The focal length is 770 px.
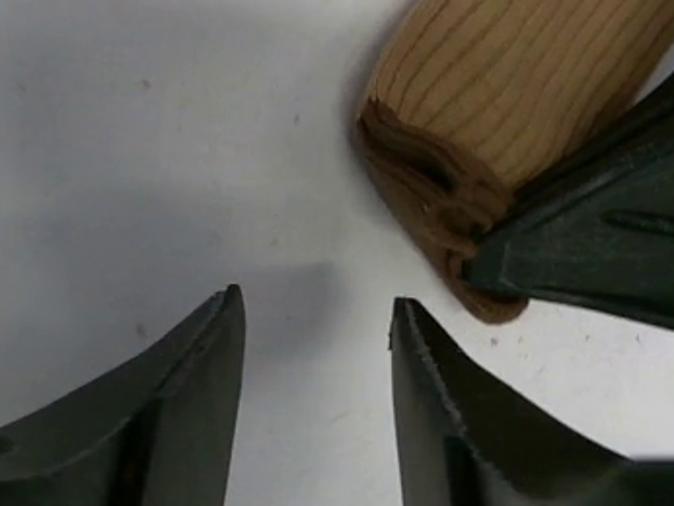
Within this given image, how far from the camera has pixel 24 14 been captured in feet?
0.42

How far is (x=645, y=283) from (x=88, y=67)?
13.9 centimetres

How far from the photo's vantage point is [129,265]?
0.16m

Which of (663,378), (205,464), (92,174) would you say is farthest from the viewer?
(663,378)

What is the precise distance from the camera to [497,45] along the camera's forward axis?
18.4 cm

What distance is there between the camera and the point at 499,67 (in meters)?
0.18

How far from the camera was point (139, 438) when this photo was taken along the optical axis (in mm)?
81

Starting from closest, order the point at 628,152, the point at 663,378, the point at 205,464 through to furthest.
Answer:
the point at 205,464 < the point at 628,152 < the point at 663,378

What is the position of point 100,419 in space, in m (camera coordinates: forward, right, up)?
(0.086, -0.026, -0.019)

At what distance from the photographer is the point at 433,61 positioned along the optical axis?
0.575 ft

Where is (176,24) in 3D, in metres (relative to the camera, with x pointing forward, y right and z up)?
(0.144, -0.031, 0.044)

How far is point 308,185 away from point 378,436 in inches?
3.12

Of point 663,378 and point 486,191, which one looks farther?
point 663,378

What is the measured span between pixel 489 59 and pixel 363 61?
0.03 m

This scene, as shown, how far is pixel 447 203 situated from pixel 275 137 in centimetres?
4.4

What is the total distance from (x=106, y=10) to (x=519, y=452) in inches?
4.18

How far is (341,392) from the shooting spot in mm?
200

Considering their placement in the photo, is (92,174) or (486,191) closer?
(92,174)

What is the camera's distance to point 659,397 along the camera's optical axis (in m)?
0.29

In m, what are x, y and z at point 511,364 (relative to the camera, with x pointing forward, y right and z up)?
(0.236, 0.054, -0.034)

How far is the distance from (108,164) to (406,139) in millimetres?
66

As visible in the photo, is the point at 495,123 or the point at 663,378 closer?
the point at 495,123

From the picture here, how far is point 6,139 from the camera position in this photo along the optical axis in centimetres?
13.4
